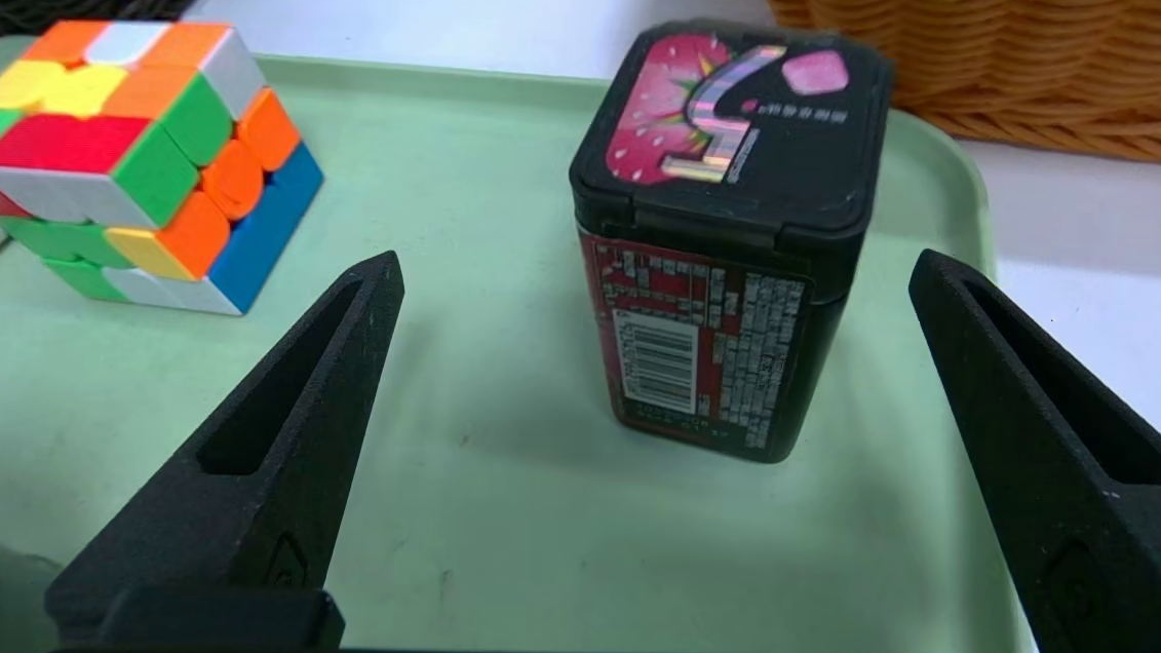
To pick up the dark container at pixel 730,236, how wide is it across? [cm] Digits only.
4.3
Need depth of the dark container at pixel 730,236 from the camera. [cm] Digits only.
9.5
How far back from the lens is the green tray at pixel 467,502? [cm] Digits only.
15.6
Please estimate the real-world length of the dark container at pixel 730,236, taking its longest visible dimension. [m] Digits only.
0.088
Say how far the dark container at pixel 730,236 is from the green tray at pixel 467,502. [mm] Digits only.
96
